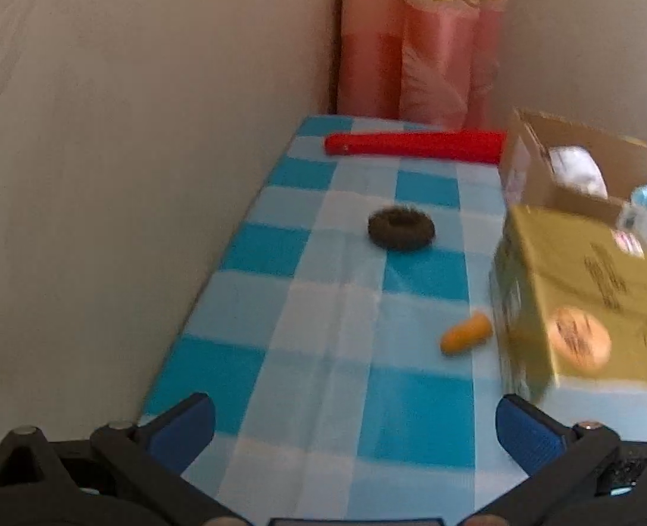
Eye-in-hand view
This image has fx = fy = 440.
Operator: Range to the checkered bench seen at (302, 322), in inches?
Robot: 9.9 inches
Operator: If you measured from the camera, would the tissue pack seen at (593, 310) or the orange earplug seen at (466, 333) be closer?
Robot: the tissue pack
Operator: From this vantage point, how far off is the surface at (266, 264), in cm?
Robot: 29.1 centimetres
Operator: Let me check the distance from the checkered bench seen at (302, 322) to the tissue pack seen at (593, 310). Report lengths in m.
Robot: 0.155 metres
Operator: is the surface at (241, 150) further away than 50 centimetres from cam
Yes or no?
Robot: no
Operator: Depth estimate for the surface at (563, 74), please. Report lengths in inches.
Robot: 38.5 inches
